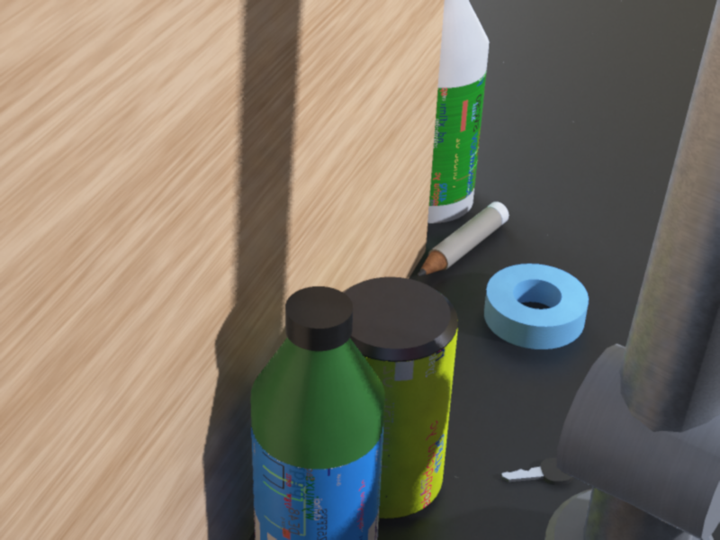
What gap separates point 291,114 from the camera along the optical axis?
56.3cm

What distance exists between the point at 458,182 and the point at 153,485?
42.8cm

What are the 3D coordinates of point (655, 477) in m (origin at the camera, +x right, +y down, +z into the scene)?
(0.130, 0.091, 0.543)

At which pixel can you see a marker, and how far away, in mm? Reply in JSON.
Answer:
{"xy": [464, 238], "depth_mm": 860}

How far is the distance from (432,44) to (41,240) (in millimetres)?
417

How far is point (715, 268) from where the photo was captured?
1.638 feet

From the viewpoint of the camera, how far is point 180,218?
48.0cm

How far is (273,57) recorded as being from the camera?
52.7cm

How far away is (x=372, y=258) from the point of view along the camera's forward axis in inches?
29.48

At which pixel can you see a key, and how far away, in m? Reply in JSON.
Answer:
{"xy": [541, 472], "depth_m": 0.700}

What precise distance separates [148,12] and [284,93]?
139 mm

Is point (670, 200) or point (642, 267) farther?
point (642, 267)

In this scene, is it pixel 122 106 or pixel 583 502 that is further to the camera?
pixel 583 502

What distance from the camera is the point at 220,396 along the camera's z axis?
568mm

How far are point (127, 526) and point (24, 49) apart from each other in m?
0.226

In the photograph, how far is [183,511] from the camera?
1.835 ft

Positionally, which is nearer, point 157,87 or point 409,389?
point 157,87

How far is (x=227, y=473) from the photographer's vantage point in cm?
60.2

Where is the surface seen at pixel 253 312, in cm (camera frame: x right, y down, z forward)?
(-5.0, 2.0, 58.1)
